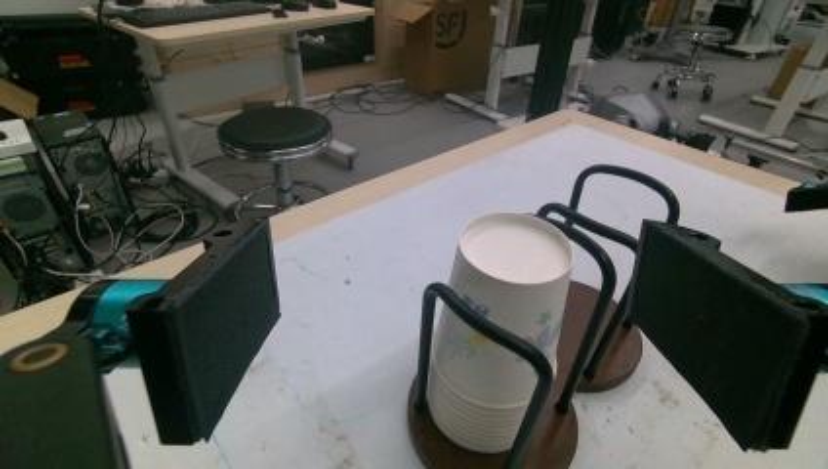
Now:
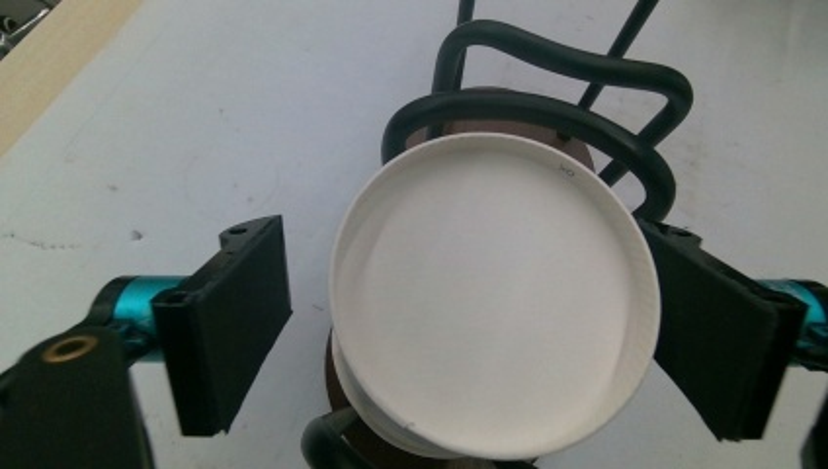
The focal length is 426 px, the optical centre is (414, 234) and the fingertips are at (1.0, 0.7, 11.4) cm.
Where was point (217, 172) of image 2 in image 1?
[402, 271]
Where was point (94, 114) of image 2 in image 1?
[356, 226]
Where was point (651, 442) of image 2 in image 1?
out of view
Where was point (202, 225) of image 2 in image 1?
[381, 291]
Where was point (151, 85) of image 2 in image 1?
[389, 223]
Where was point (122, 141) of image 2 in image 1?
[362, 241]
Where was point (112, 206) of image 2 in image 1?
[343, 265]
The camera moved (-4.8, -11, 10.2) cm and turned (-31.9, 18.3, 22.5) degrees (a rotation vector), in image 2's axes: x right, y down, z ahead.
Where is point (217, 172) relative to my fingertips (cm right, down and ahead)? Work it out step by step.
Same point in image 1: (402, 271)
Lens distortion: small
Corrected for the turn = (402, 271) rotated by (31.9, -18.3, -22.5) degrees = (215, 50)
Parallax in y = 50 - 172 = -122 px
Pixels from centre = 50 - 234 = -184 px
Depth = (focal length · move down - pixels from centre · move ahead) / parallax = (426 · (-11) - (-184) · 10.2) / (-122) = (-4686 - (-1876.8)) / (-122) = -2809.2 / (-122) = 23.0 cm
Right of the camera = (x - centre x) · depth / focal length = (217 - 414) · 23.0 / 426 = -10.6 cm
Down from the camera = (y - centre y) · depth / focal length = (172 - 234) · 23.0 / 426 = -3.3 cm
From the fingertips = (right, down, depth) - fingertips = (-10.6, -3.3, 23.0) - (1.0, 0.7, 11.4) = (-11.6, -4.0, 11.6) cm
Between the fingers? no
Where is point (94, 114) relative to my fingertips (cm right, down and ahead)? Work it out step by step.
Same point in image 1: (356, 226)
Lens distortion: small
Corrected for the turn = (356, 226) rotated by (31.9, -18.3, -22.5) degrees = (126, 12)
Parallax in y = 12 - 114 = -102 px
Pixels from centre = 12 - 234 = -222 px
Depth = (focal length · move down - pixels from centre · move ahead) / parallax = (426 · (-11) - (-222) · 10.2) / (-102) = (-4686 - (-2264.4)) / (-102) = -2421.6 / (-102) = 23.7 cm
Right of the camera ≈ -18.0 cm
Down from the camera ≈ -6.8 cm
From the fingertips = (right, down, depth) - fingertips = (-18.0, -6.8, 23.7) - (1.0, 0.7, 11.4) = (-19.0, -7.5, 12.3) cm
Between the fingers? no
